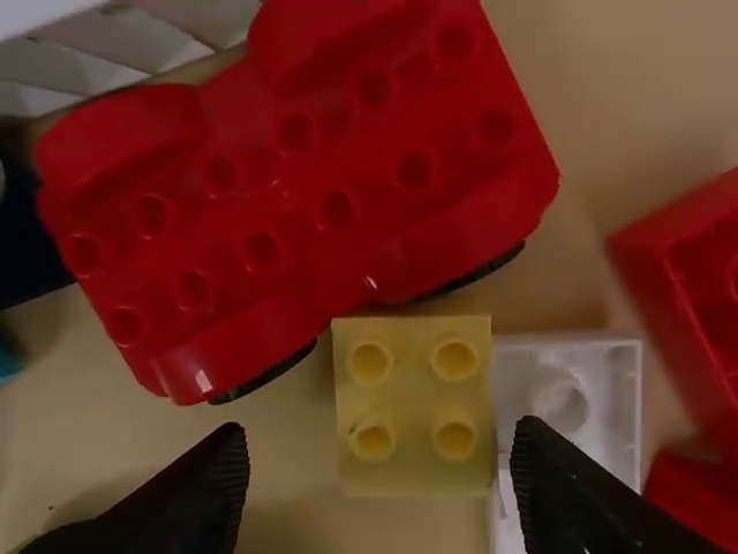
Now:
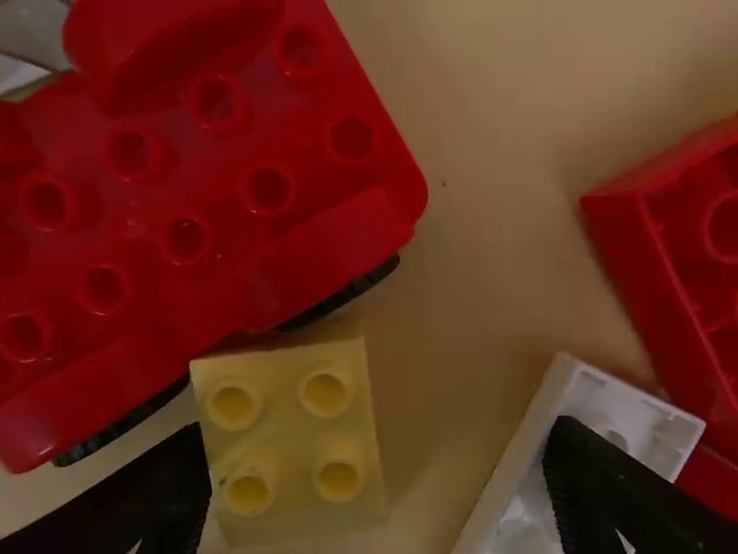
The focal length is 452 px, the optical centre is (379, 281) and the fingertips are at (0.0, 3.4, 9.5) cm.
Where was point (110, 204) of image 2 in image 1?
[275, 178]
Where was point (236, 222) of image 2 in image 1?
[383, 198]
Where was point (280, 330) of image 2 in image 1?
[405, 301]
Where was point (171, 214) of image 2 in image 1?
[326, 188]
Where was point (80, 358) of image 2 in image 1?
[236, 312]
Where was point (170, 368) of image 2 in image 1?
[308, 328]
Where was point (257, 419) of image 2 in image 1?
[389, 377]
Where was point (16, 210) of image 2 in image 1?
[190, 180]
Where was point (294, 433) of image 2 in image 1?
[418, 394]
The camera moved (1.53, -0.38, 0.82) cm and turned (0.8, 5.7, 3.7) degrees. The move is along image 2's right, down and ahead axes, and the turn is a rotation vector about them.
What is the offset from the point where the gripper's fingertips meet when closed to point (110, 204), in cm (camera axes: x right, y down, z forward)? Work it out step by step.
Match in image 1: (275, 178)
Lens distortion: small
Without the rotation = (275, 178) rotated by (-0.8, -5.7, -3.7) degrees = (220, 190)
Parallax in x = 220 - 110 = 110 px
Pixels from centre = 220 - 379 = -159 px
Depth = (focal length * move right - pixels from centre * move ahead) / parallax = (452 * 1.53 - (-159) * 0.82) / 110 = (691.56 - (-130.38)) / 110 = 821.94 / 110 = 7.5 cm
Right of the camera = (x - centre x) * depth / focal length = (110 - 379) * 7.5 / 452 = -4.5 cm
Down from the camera = (y - centre y) * depth / focal length = (204 - 281) * 7.5 / 452 = -1.3 cm
Offset = (right, down, depth) - fingertips = (-4.5, -1.3, 7.5) - (0.0, 3.4, 9.5) = (-4.5, -4.7, -2.0) cm
Between the fingers? no
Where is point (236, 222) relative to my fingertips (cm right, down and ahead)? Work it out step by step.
Match in image 1: (383, 198)
Lens distortion: small
Without the rotation = (383, 198) rotated by (-0.8, -5.7, -3.7) degrees = (333, 206)
Parallax in x = 333 - 236 = 97 px
Pixels from centre = 333 - 379 = -46 px
Depth = (focal length * move right - pixels from centre * move ahead) / parallax = (452 * 1.53 - (-46) * 0.82) / 97 = (691.56 - (-37.72)) / 97 = 729.28 / 97 = 7.5 cm
Right of the camera = (x - centre x) * depth / focal length = (236 - 379) * 7.5 / 452 = -2.4 cm
Down from the camera = (y - centre y) * depth / focal length = (222 - 281) * 7.5 / 452 = -1.0 cm
Offset = (right, down, depth) - fingertips = (-2.4, -1.0, 7.5) - (0.0, 3.4, 9.5) = (-2.4, -4.4, -2.0) cm
Between the fingers? no
